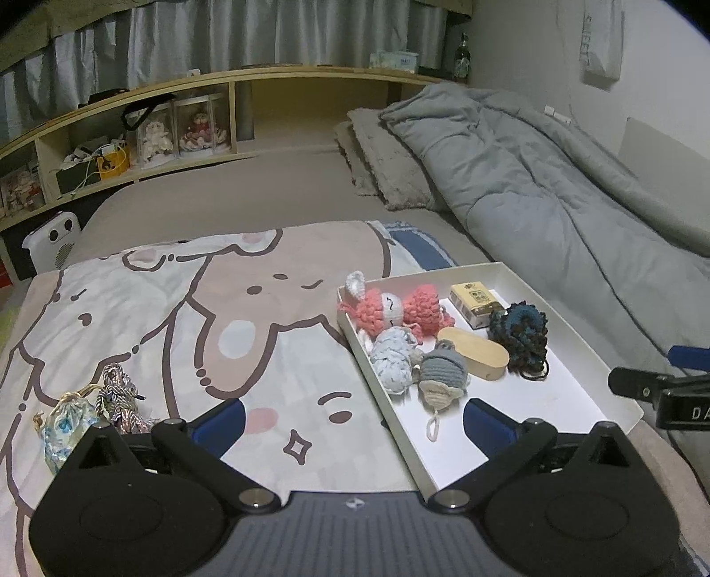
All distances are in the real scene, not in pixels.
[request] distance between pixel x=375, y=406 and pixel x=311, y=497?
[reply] 270 mm
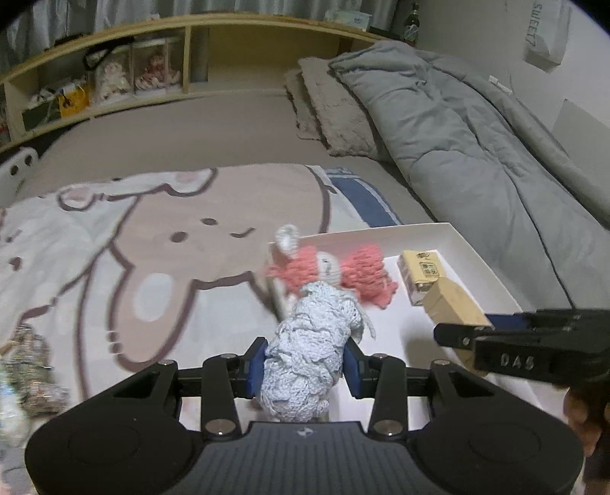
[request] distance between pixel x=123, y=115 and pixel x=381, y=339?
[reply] 900 mm
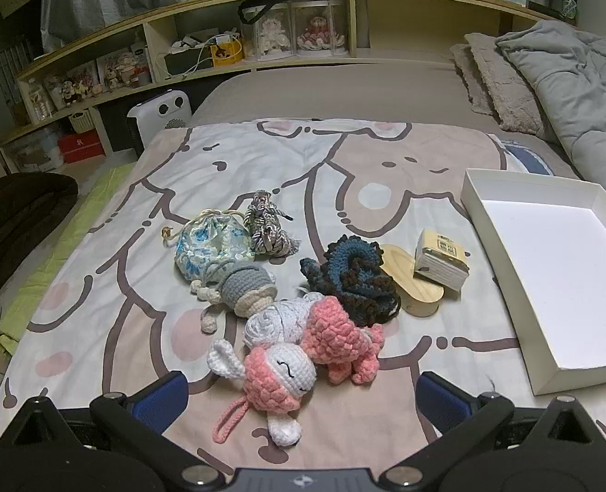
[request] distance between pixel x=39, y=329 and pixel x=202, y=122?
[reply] 581 mm
